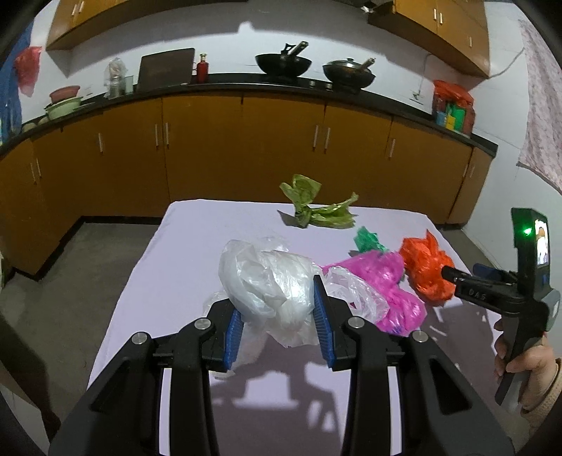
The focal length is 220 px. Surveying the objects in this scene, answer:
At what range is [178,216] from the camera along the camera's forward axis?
358mm

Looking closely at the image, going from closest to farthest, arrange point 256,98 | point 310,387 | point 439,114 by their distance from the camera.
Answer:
point 310,387 < point 256,98 < point 439,114

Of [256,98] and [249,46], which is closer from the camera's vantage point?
[256,98]

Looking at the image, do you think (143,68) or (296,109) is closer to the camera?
(296,109)

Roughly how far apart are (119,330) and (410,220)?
549mm

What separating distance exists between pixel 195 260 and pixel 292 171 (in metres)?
0.848

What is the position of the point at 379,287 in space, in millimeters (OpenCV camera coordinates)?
(100, 60, 197)

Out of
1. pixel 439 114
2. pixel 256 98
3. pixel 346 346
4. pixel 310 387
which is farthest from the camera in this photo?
pixel 439 114

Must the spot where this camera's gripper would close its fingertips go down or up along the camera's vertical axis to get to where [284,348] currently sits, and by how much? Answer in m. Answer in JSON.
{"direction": "down", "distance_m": 0.088}

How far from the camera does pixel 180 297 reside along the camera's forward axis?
227 millimetres

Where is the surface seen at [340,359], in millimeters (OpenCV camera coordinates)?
(20, 44, 60)

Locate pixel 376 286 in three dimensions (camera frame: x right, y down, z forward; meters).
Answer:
(0.097, 0.059, 0.198)

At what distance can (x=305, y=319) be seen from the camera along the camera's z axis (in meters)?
0.100

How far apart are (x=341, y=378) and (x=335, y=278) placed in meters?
0.123

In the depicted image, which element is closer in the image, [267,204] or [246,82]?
[267,204]

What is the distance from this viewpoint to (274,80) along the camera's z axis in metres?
0.998

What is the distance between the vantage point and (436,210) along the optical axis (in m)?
1.274

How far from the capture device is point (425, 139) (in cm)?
97.3

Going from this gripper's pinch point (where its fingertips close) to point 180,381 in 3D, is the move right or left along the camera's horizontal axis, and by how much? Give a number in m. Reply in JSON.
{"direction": "left", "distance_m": 0.028}

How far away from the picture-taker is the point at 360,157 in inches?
40.45

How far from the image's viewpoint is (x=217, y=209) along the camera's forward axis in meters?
0.394

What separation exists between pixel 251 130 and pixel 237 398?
0.972 meters

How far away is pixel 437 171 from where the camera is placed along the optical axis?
1.092m

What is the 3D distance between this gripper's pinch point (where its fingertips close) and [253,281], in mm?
38

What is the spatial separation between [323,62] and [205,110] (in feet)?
3.097

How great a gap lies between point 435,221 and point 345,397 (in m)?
1.642

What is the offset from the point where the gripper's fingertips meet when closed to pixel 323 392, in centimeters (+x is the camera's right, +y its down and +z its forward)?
(4.0, 11.9, 2.5)
